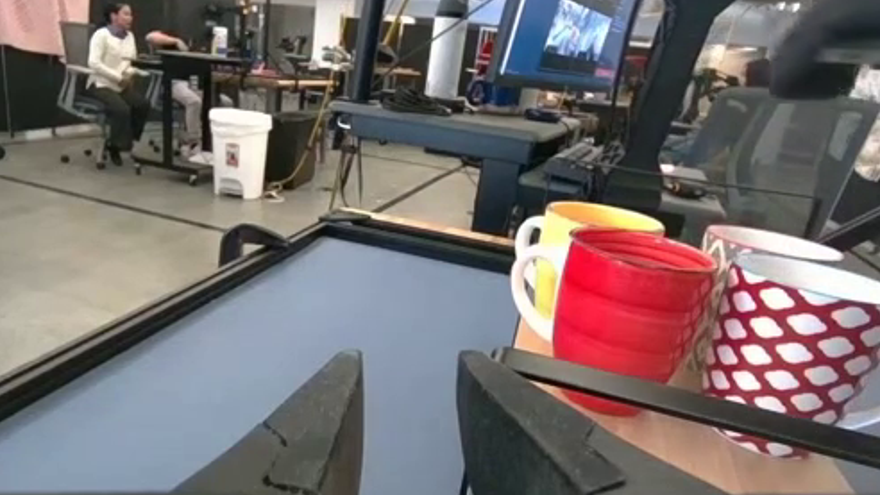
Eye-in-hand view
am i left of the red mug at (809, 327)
Yes
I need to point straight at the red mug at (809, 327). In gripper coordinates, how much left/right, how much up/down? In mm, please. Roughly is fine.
right: 241, down: 83
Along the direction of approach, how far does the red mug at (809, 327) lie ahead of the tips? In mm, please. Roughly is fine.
195
